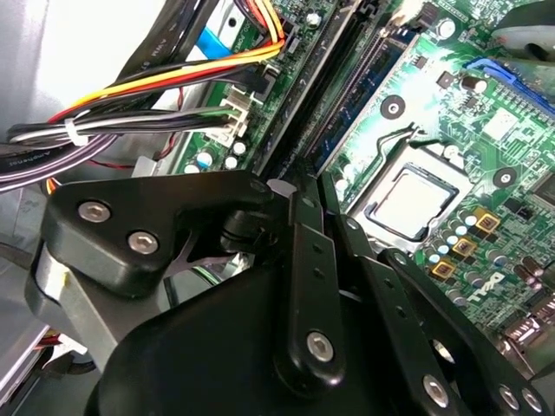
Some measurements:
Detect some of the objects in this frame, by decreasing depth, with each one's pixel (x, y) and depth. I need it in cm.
green motherboard: [491, 254]; 20.3 cm
white cable tie: [79, 140]; 11.9 cm
multicolored cable bundle: [74, 136]; 11.6 cm

